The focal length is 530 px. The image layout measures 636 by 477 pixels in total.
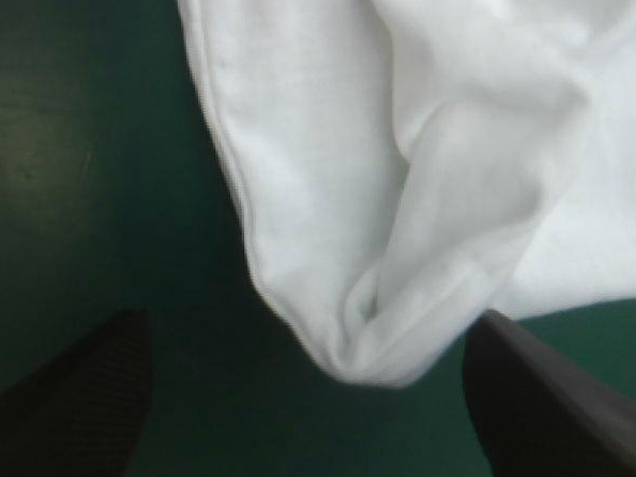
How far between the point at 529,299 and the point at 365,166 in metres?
0.053

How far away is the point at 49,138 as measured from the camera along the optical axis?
0.118 m

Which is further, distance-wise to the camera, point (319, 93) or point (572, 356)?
point (572, 356)

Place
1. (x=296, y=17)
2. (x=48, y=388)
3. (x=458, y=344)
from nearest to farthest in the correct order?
(x=48, y=388) → (x=296, y=17) → (x=458, y=344)

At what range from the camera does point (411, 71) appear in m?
0.108

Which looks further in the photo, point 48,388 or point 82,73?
point 82,73

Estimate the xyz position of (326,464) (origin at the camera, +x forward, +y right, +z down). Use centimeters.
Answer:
(15.6, 0.2, 6.5)

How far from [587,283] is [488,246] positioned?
4.9 centimetres

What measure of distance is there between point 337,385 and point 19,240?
0.291ft

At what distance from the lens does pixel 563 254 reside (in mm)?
132

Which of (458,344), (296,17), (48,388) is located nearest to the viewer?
(48,388)

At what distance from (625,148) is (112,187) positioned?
121mm

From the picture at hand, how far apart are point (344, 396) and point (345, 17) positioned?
0.322 ft

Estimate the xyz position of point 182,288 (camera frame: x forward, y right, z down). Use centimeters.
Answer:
(13.3, -3.4, 1.2)

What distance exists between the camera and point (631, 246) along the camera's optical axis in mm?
135

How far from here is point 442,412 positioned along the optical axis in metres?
0.154

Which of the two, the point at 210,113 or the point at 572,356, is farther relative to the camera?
the point at 572,356

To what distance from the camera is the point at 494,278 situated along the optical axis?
4.11 inches

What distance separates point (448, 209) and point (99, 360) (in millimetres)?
71

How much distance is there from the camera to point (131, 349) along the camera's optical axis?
0.107 m

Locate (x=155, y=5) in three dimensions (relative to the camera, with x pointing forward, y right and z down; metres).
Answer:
(0.110, -0.035, -0.050)

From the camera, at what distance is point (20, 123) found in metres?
0.116

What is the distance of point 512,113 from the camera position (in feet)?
0.322
